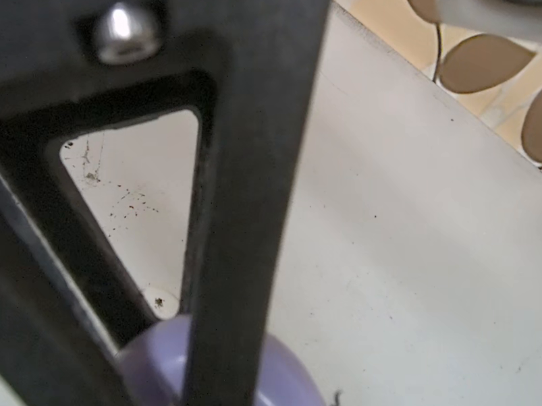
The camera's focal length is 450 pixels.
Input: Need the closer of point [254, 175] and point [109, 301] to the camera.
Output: point [254, 175]
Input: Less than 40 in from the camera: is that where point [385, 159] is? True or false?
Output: true
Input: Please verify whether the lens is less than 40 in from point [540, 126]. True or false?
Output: true
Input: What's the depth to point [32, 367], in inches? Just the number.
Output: 2.1
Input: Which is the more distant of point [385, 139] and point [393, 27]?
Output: point [393, 27]
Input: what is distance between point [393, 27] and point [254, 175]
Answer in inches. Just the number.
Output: 25.3
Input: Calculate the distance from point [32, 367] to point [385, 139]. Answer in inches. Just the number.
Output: 18.8
